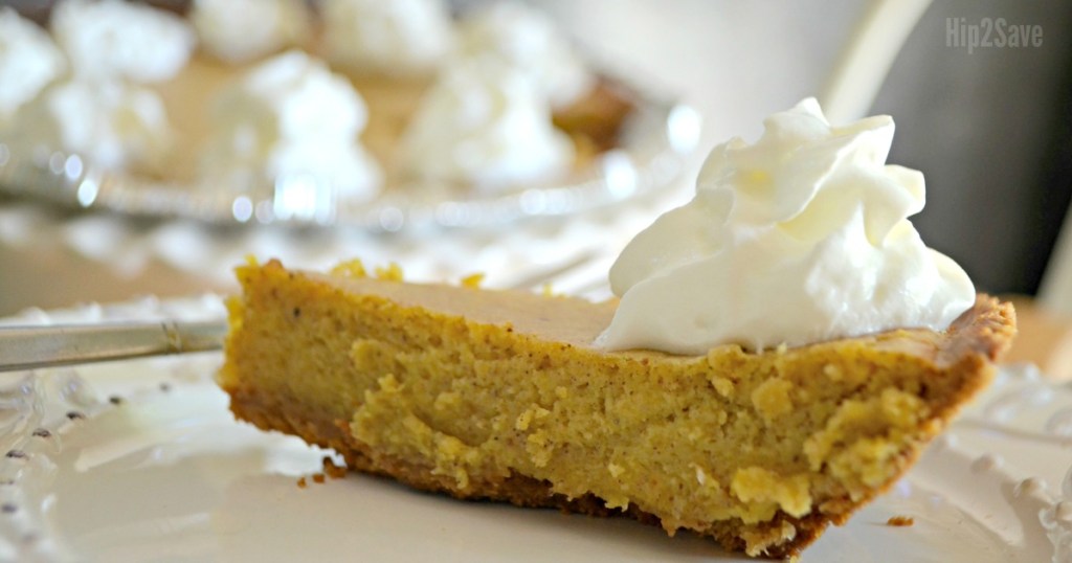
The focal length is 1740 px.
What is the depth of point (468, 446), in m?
0.261
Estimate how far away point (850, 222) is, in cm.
23.8
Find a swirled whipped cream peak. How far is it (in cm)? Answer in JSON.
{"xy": [787, 247], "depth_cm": 23.7}
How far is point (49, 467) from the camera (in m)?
0.258
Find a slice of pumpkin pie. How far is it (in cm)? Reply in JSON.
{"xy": [653, 359], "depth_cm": 24.1}
